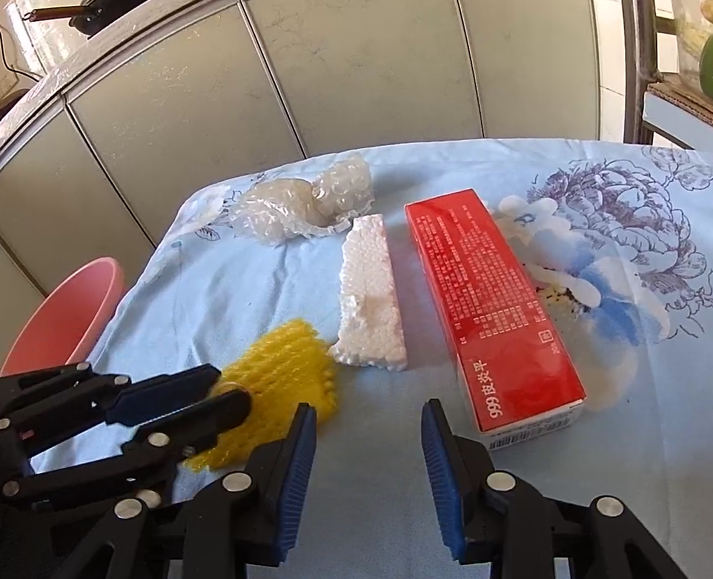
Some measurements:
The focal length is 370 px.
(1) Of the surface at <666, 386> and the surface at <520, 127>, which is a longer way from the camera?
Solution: the surface at <520, 127>
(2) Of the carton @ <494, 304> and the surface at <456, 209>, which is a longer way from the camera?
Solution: the surface at <456, 209>
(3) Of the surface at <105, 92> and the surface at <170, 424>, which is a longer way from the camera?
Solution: the surface at <105, 92>
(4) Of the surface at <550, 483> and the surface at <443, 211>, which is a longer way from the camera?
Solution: the surface at <443, 211>
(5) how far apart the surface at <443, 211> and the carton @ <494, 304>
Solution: roughly 6.9 centimeters
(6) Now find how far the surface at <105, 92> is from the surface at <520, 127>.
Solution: roughly 90.1 centimeters
